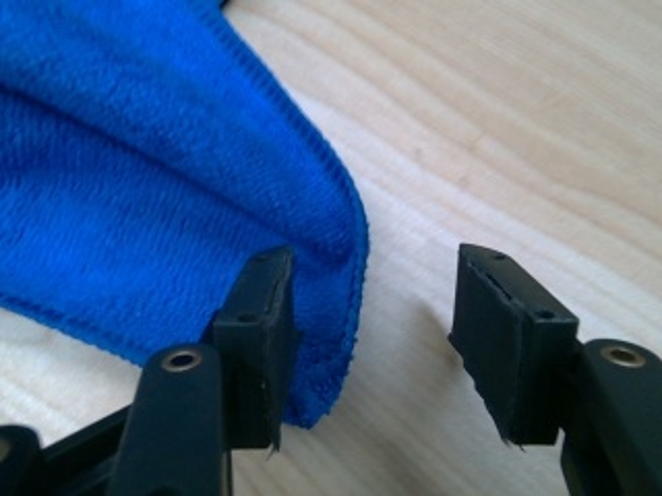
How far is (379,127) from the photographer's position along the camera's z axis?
140 mm

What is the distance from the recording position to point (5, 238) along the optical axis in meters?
0.098

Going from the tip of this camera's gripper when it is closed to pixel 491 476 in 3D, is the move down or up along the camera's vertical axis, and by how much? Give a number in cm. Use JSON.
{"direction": "down", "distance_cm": 4.5}

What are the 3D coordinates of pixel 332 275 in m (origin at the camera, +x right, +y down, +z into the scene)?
(0.000, 0.006, 0.100)

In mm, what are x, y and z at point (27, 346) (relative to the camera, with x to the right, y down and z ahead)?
(-72, 23, 107)

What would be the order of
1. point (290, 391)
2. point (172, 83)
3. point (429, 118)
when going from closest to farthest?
point (290, 391)
point (172, 83)
point (429, 118)

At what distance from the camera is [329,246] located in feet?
0.330

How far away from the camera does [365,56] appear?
152 mm

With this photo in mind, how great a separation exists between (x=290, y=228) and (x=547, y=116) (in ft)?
0.323

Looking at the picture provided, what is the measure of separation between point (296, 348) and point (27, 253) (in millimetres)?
61

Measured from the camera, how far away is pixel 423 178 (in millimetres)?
132

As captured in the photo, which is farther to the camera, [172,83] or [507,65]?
[507,65]

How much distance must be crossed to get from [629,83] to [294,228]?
134 millimetres

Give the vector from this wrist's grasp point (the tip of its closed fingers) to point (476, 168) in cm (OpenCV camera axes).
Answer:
(3.3, -3.1, 2.3)

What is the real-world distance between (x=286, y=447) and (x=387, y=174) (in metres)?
0.078

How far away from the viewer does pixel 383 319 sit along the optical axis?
11.4cm

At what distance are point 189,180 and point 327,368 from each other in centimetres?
5.3

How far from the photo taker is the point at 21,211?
0.101 metres

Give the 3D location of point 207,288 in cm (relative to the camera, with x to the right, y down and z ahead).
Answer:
(-2.6, 0.9, 9.6)

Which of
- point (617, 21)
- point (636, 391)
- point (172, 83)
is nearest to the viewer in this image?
point (636, 391)

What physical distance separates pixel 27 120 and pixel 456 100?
120 mm

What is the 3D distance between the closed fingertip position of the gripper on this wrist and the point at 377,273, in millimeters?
7

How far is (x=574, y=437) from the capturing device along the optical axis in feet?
0.218

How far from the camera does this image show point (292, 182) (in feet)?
0.337

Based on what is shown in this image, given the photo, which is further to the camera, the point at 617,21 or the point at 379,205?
the point at 617,21

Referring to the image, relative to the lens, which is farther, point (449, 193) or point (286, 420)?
point (449, 193)

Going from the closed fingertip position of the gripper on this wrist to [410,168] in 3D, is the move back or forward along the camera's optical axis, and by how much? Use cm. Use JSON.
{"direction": "forward", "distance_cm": 2.2}
